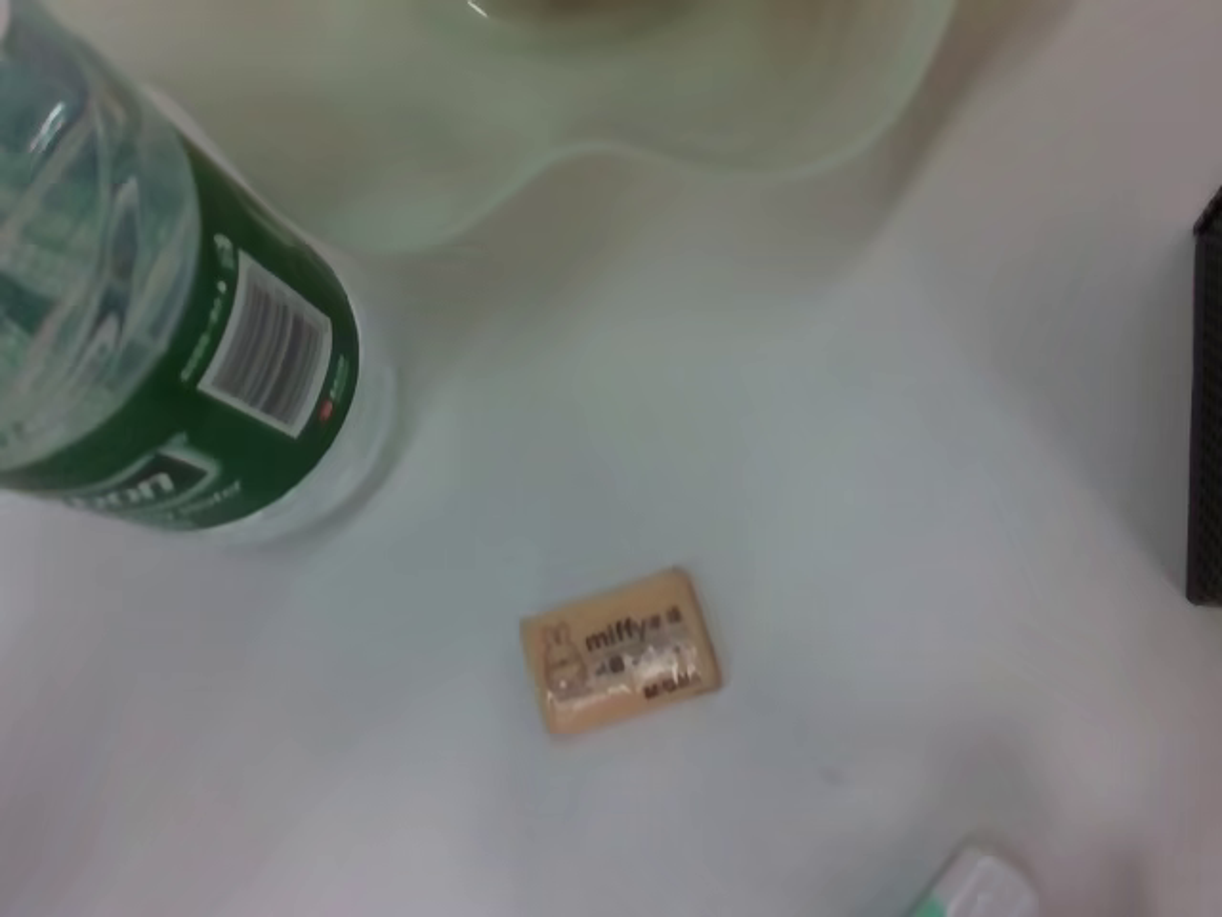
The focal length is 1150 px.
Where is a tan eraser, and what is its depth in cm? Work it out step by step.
Position in the image: (621, 654)
Edge pixels: (537, 681), (702, 626)
Size in pixels = sqrt((702 - 537)^2 + (681 - 626)^2) = 174 px
True size ≈ 3.1 cm
Depth = focal length * true size / size in pixels = 1150 * 3.1 / 174 = 20.5 cm
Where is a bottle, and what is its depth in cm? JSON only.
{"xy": [197, 383], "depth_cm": 15.8}
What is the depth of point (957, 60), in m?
0.227
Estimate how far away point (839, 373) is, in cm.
21.7
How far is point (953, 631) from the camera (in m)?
0.204
